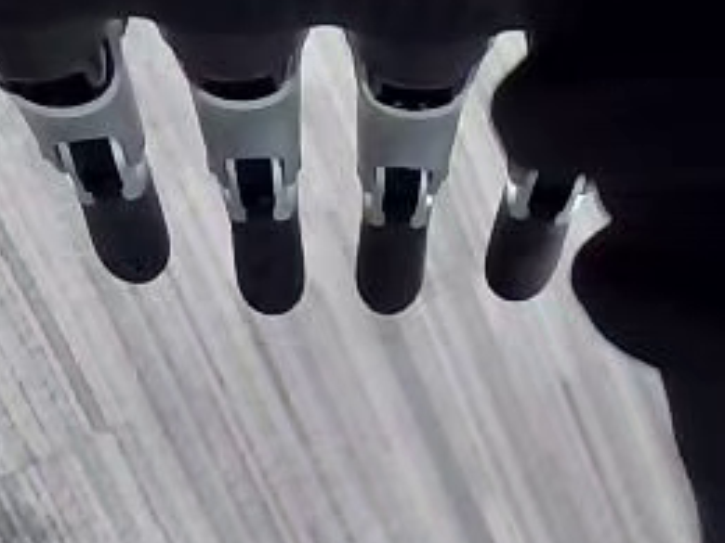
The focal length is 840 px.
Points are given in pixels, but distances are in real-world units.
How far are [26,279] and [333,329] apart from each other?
0.216 m

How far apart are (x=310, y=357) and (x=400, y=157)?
0.484 meters

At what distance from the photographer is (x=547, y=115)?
6.4 centimetres

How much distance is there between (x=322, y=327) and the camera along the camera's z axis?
63.7 centimetres

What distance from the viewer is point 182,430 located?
54.9 cm

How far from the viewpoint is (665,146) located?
58 millimetres

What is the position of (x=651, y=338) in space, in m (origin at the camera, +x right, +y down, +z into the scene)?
(0.024, 0.005, 0.068)

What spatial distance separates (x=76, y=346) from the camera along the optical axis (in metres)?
0.525

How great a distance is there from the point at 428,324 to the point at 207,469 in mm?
232

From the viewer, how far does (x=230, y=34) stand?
0.277ft

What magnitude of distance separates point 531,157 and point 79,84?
0.071m

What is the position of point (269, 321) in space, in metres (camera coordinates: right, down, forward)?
(-0.066, 0.037, 0.610)

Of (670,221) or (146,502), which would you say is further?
(146,502)

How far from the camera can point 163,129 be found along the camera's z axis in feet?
1.969

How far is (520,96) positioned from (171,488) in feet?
1.663

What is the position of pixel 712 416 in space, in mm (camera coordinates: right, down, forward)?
(28, 12, 65)

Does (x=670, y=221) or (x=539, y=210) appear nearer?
(x=670, y=221)

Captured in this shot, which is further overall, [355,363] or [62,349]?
[355,363]

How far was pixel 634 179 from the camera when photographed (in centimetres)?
6.2

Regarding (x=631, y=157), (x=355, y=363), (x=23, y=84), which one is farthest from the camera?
(x=355, y=363)

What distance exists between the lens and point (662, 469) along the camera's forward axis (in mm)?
829

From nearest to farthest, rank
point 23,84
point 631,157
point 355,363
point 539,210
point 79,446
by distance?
1. point 631,157
2. point 23,84
3. point 539,210
4. point 79,446
5. point 355,363

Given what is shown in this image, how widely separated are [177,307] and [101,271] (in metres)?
0.052
